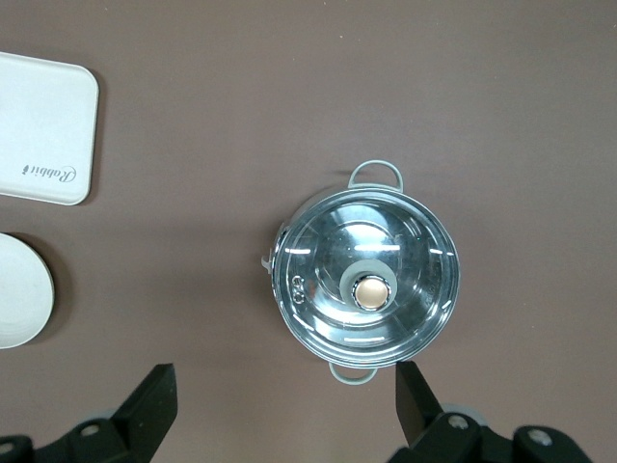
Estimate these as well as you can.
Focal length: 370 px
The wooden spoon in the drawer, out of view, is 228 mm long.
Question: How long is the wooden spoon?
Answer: 228 mm

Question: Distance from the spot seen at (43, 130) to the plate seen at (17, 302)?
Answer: About 29.2cm.

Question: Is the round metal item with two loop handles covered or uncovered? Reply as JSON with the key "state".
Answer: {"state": "covered"}

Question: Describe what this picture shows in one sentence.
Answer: A shiny lidded pot sits on a plain brownish surface between a robot's black gripper fingers at the bottom edge and two white objects at the left, one with rounded corners and one round.

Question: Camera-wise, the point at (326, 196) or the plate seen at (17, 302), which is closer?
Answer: Should be the point at (326, 196).

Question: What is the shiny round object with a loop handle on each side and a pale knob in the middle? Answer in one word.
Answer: Pot

